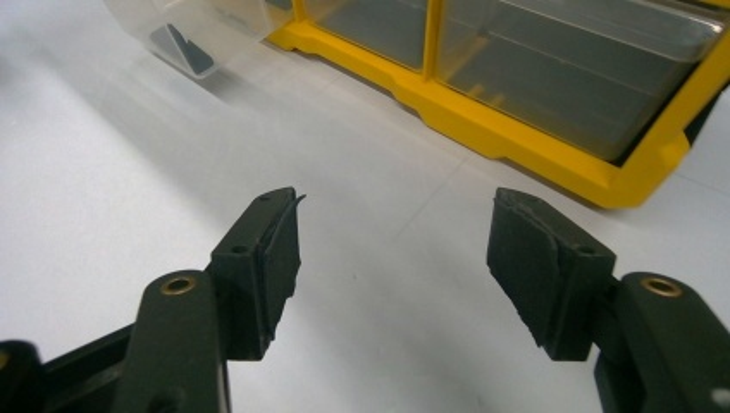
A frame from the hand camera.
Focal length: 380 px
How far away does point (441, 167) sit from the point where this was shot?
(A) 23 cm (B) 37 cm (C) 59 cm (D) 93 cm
A
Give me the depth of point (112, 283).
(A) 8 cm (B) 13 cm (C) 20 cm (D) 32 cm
C
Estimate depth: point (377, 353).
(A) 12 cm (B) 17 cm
B
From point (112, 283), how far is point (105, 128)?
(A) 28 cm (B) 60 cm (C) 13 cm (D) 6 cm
C
